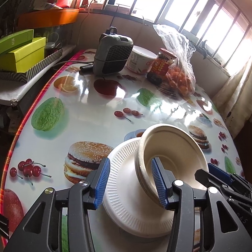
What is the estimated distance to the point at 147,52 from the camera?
0.398 m

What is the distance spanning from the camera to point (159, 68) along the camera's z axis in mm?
376

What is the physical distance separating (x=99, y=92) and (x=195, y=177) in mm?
280

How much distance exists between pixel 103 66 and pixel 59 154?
0.256 metres

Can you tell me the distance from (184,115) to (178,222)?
371 mm

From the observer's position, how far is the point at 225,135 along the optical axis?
0.387 meters

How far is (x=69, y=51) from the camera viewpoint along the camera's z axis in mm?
463

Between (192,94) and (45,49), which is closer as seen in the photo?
(45,49)

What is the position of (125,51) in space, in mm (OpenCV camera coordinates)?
(-2, -221, 305)

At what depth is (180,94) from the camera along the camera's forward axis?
0.449 m

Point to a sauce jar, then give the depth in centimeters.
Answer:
(160, 65), 36.6 centimeters

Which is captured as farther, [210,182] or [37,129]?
[37,129]

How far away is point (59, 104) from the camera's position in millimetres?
234

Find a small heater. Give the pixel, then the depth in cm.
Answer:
[114, 56], 29.3 cm

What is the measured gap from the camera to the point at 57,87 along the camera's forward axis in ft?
0.862

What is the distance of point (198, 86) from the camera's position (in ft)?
1.977

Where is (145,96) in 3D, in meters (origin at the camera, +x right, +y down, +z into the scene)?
(0.058, -0.089, 0.347)

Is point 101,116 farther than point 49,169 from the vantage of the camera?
Yes

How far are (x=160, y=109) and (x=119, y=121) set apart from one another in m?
0.141
